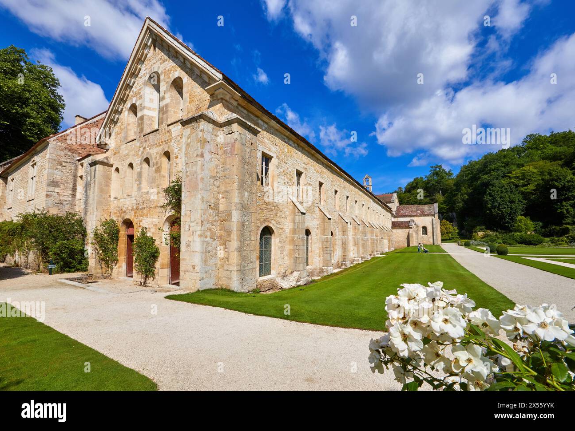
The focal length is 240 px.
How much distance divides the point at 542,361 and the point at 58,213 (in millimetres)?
23966

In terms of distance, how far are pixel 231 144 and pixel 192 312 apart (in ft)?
20.9

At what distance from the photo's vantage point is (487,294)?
339 inches

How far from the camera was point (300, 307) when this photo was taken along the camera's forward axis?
7.41m

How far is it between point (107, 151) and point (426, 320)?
19.1 metres

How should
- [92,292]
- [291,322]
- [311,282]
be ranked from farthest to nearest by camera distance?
[311,282] > [92,292] > [291,322]

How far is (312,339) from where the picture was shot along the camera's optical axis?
5.17 meters

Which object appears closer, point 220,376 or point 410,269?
point 220,376

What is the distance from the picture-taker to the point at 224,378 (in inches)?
145

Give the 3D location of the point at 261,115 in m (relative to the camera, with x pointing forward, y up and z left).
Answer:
(11.55, 4.88, 1.25)

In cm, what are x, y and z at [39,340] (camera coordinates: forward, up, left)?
(506, -266, 528)

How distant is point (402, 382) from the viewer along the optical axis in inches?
55.8

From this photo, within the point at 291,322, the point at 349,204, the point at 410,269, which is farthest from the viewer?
the point at 349,204

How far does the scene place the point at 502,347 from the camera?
52.6 inches

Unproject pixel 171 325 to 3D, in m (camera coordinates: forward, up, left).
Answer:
(5.96, -2.76, 2.92)

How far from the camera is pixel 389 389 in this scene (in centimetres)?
352

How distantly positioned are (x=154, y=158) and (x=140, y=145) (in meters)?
1.74

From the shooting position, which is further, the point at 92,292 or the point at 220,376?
the point at 92,292

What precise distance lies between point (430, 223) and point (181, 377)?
2021 inches

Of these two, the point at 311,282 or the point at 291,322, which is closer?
the point at 291,322

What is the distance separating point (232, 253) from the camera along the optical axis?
924 cm

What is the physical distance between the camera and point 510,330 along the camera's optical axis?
1.32m

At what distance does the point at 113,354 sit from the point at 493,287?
42.7 feet
